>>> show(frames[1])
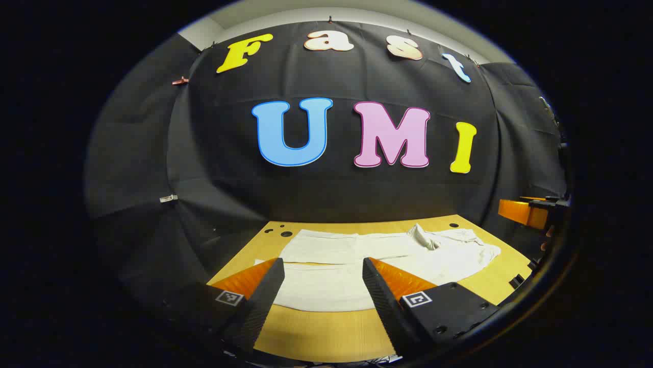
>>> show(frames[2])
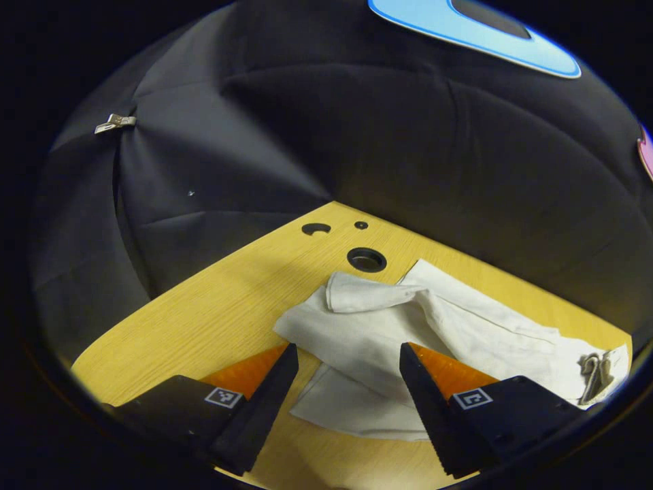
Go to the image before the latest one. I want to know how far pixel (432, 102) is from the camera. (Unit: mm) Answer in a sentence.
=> Its depth is about 524 mm.
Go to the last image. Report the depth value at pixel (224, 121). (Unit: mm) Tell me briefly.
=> Somewhere near 316 mm.
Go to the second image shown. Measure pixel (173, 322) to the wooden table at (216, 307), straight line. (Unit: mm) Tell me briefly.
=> Just about 51 mm.
